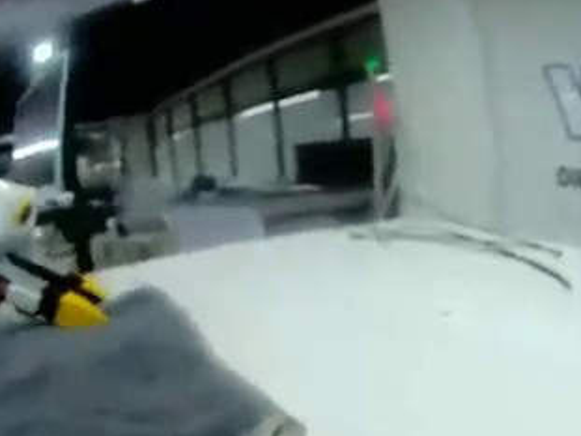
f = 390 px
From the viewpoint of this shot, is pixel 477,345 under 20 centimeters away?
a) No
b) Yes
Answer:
a) No
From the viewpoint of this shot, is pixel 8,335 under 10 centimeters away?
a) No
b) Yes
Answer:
a) No
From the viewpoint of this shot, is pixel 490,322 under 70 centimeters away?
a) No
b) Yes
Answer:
b) Yes
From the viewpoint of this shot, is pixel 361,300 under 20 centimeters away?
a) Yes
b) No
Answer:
b) No
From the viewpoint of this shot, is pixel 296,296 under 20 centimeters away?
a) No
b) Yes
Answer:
a) No
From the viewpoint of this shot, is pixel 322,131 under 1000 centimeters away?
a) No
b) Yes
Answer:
b) Yes
